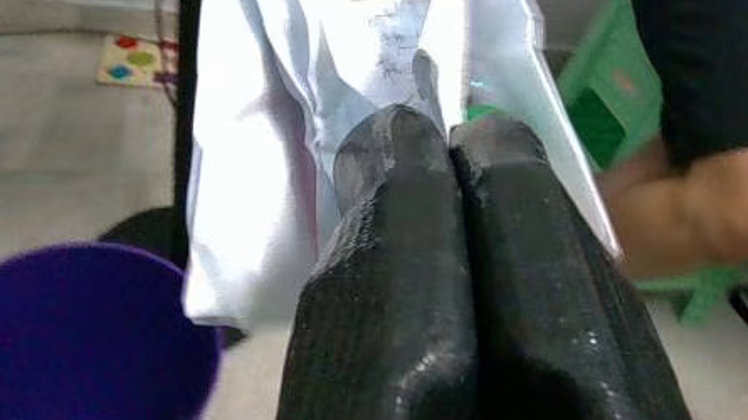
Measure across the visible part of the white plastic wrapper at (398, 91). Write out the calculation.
Real size ≈ 6.6 cm
Endpoints: (193, 135), (543, 61)
Size in the image = √((543 − 193)² + (135 − 61)²) = 358 px
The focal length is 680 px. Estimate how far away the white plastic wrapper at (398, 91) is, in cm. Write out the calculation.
Depth = focal length × real size / size in the image = 680 × 6.6 / 358 = 12.5 cm
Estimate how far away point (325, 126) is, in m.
0.13
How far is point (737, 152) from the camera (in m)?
0.72
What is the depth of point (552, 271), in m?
0.06
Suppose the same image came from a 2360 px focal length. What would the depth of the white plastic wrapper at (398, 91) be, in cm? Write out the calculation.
Depth = focal length × real size / size in the image = 2360 × 6.6 / 358 = 43.5 cm
